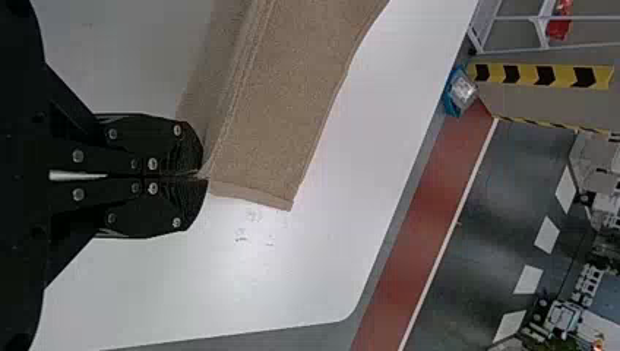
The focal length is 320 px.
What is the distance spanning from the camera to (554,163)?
15.530 feet

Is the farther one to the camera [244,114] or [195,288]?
[195,288]

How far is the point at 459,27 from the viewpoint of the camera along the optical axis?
1.940 ft

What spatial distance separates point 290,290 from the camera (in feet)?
1.601

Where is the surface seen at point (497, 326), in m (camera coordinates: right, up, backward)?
(3.050, -2.545, -5.239)

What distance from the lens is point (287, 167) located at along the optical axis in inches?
15.58

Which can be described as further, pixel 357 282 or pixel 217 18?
pixel 357 282

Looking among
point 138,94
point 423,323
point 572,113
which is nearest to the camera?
point 138,94

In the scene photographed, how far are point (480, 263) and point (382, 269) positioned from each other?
205.7 centimetres

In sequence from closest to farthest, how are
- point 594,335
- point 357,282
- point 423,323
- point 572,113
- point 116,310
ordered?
point 116,310, point 357,282, point 572,113, point 423,323, point 594,335

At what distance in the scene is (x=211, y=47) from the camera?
0.311 metres

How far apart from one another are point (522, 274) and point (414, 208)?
4.458 meters

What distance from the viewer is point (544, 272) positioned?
679.2cm

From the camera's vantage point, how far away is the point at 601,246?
9.877 m

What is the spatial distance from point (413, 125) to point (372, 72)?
0.510 feet

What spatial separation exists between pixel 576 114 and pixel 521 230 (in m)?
2.939

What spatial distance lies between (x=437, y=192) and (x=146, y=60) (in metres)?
2.562

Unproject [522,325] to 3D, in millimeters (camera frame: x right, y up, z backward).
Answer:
(4526, -3293, -6841)

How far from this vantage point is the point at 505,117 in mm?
2739

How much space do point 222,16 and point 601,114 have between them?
2.623m

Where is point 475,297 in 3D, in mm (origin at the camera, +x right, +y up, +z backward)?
(2038, -1562, -3984)

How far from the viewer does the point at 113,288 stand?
316 mm

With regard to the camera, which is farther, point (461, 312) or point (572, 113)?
point (461, 312)
